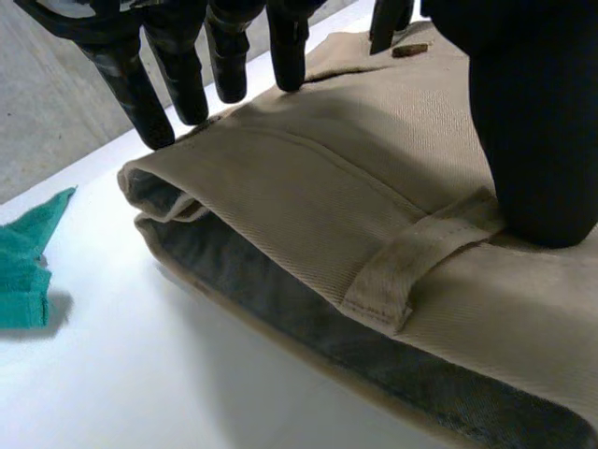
1. i need the depth for point (45, 104)
(in millimeters) Answer in a sentence.
Point (45, 104) is at a depth of 486 mm.
2. Is it the case that point (38, 109) is closer to the camera than the green cloth seen at (23, 263)? Return a boolean.
false
3. Which is nearest the camera out of point (96, 171) and point (234, 331)? Answer in a sentence.
Of point (96, 171) and point (234, 331), nearest the camera position is point (234, 331).
4. Point (239, 354) is how far from the camera? (in millimeters) Answer in a sentence.
The camera is separated from point (239, 354) by 143 mm.
5. What's the range from the camera to point (282, 397)? (in millimeters) Answer in a sentence.
The camera is separated from point (282, 397) by 127 mm.
